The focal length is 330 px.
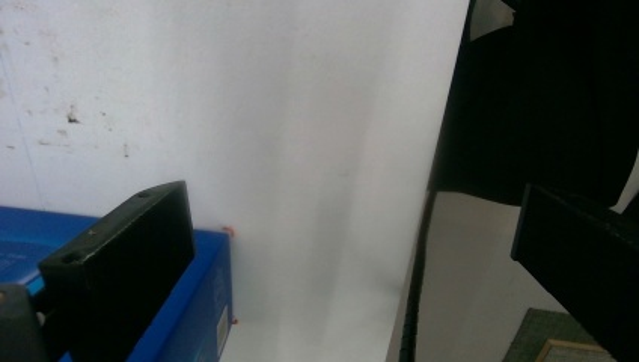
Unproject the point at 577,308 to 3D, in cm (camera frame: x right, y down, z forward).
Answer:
(6.1, 3.0, 7.6)

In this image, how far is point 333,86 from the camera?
21.4 centimetres

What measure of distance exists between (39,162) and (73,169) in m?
0.025

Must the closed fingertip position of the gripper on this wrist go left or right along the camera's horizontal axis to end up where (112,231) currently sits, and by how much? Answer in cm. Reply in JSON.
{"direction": "left", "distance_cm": 5.3}

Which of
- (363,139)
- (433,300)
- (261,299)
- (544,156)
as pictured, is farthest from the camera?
(433,300)

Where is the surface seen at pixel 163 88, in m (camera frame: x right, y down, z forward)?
(-0.105, -0.063, 0.219)

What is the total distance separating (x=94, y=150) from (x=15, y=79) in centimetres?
6.5

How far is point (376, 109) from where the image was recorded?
0.218m

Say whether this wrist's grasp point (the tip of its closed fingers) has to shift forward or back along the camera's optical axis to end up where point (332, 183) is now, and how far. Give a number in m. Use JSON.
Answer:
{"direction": "forward", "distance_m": 0.126}

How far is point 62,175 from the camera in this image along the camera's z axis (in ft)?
0.814

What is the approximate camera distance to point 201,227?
0.259 meters

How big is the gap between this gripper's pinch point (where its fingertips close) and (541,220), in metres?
0.056

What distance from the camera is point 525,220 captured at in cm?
9.1

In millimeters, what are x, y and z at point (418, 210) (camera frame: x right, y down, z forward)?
(73, 22, 244)

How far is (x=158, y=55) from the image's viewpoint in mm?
211

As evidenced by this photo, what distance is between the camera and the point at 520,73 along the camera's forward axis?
31.9 cm

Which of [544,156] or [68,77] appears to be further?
[544,156]

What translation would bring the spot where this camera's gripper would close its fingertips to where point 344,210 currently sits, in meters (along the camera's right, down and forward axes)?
(0.009, 0.014, 0.133)

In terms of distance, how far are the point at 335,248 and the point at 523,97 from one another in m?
0.239

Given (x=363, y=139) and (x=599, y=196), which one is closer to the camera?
(x=363, y=139)

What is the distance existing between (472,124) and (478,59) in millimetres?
69

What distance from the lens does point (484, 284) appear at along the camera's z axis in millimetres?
1030

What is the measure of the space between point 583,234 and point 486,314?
119.4 cm

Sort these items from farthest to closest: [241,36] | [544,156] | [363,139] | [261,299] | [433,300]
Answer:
1. [433,300]
2. [544,156]
3. [261,299]
4. [363,139]
5. [241,36]

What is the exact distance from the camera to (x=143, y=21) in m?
0.204

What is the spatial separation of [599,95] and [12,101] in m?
0.473

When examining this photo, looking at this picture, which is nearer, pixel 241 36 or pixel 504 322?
pixel 241 36
